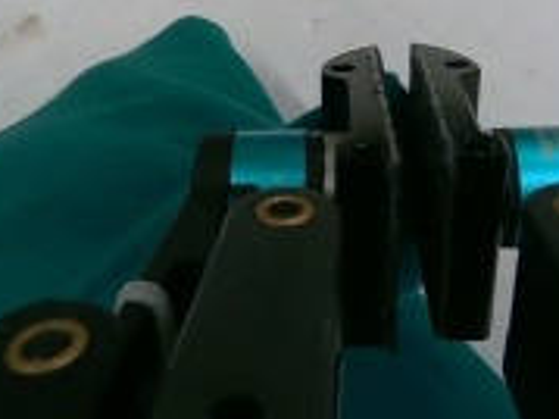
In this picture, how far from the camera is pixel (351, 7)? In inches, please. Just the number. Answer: 8.6
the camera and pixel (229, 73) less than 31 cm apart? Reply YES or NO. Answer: YES
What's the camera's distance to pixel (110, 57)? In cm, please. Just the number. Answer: 22.9
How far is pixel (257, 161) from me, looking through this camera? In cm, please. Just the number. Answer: 9.5
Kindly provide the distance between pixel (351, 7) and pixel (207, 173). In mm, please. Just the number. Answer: 142
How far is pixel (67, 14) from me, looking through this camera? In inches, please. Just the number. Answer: 9.6
